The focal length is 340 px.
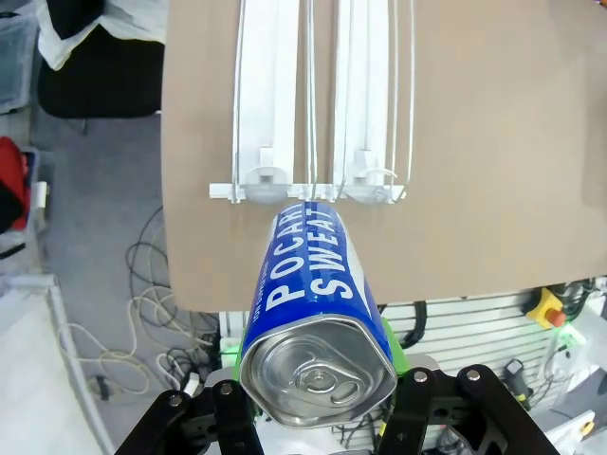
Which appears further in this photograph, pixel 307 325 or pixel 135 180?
pixel 135 180

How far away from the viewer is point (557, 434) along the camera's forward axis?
0.784 metres

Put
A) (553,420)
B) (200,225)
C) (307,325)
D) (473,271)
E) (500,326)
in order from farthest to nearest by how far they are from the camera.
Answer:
1. (553,420)
2. (500,326)
3. (473,271)
4. (200,225)
5. (307,325)

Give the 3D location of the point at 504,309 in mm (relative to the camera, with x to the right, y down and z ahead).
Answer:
(452, 149, 703)

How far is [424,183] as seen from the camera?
1.452 feet

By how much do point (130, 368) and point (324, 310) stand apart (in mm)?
1679

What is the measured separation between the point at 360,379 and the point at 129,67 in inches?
37.39

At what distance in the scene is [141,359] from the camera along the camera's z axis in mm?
1415

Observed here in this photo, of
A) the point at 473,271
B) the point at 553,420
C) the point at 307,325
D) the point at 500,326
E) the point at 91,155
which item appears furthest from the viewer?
the point at 91,155

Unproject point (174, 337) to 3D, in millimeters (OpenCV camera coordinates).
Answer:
(-606, 411, 1407)

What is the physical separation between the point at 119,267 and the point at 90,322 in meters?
0.337

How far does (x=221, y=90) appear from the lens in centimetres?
37.1

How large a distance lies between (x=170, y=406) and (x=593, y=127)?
742mm

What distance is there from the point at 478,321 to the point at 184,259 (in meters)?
0.628

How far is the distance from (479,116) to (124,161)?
4.073 ft

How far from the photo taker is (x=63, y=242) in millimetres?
1222

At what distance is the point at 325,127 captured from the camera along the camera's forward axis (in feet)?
1.312

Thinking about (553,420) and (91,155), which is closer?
(553,420)

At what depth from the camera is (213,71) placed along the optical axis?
362 mm

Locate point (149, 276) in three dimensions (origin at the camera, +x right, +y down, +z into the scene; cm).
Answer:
(-67.0, 12.8, 132.0)

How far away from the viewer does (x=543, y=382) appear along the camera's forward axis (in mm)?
812

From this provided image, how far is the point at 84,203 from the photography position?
1.198 m
